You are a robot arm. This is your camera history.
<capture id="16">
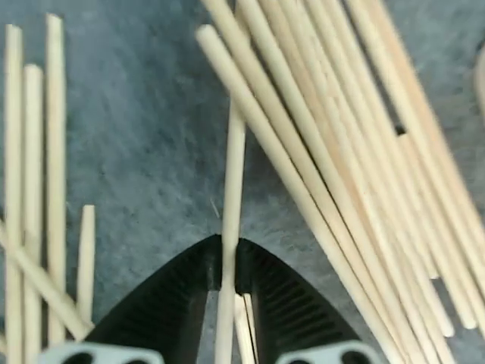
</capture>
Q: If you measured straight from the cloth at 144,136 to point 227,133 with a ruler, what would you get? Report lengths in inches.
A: 1.3
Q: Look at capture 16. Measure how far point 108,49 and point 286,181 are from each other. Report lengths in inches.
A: 3.3
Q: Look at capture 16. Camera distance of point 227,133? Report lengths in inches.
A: 5.3
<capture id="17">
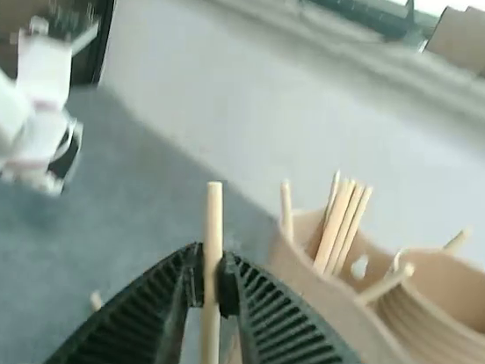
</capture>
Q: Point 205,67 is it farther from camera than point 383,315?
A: yes
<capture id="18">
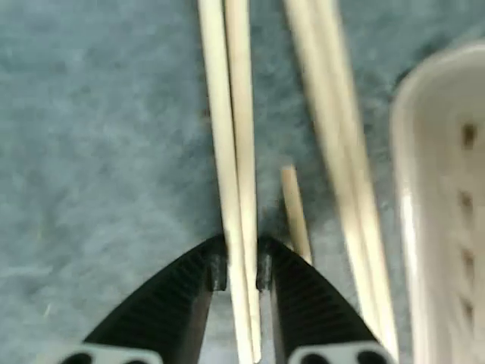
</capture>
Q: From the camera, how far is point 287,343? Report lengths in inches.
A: 3.2
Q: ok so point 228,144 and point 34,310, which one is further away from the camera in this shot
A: point 34,310
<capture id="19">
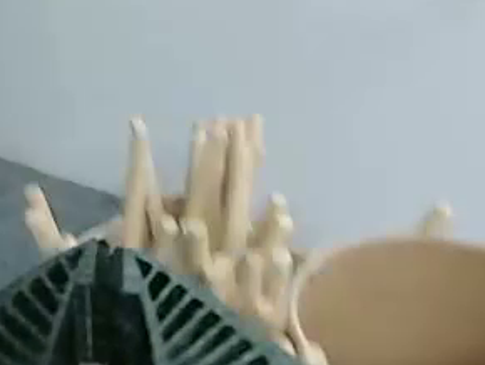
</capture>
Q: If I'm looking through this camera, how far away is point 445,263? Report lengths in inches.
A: 8.3
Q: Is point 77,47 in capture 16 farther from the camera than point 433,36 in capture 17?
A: no
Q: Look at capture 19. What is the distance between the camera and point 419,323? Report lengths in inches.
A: 8.6
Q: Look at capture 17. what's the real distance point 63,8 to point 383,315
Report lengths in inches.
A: 25.9
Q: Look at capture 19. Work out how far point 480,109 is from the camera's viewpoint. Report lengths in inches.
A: 16.9
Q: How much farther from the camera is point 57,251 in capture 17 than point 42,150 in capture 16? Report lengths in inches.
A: 9.8
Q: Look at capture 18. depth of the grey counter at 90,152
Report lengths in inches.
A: 4.2
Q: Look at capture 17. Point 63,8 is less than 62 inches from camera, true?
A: yes
